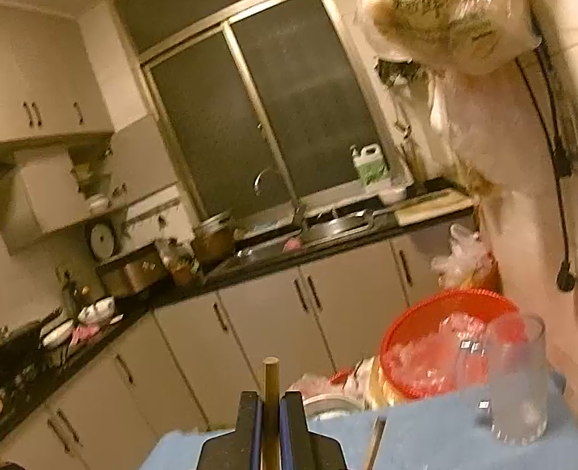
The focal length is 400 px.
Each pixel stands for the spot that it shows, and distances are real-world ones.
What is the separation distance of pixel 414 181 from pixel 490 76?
132.7 cm

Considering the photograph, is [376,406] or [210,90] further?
[210,90]

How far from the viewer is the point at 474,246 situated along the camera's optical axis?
1140 millimetres

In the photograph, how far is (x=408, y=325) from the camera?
926 millimetres

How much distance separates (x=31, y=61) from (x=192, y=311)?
4.959 feet

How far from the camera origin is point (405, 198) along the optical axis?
5.731ft

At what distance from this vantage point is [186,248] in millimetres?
2070

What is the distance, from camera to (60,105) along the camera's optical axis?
173.6cm

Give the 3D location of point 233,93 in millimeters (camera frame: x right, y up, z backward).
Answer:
(-290, 772, -2080)

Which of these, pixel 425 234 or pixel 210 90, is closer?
pixel 425 234

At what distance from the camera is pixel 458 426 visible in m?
0.475

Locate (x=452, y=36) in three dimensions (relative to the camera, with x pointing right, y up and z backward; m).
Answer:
(0.210, 0.262, -0.444)

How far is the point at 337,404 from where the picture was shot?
940 millimetres

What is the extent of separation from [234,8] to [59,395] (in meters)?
2.025

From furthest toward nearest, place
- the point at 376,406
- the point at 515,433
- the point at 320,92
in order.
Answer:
the point at 320,92
the point at 376,406
the point at 515,433

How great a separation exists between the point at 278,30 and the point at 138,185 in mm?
1164

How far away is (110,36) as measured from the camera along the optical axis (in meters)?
2.032

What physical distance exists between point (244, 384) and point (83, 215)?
3.785 feet

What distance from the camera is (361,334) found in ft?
5.117

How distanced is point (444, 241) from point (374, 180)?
657 millimetres

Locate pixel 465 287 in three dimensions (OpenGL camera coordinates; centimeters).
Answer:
(55.2, -14.7, -116.6)

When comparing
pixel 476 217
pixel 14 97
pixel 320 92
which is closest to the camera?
pixel 476 217
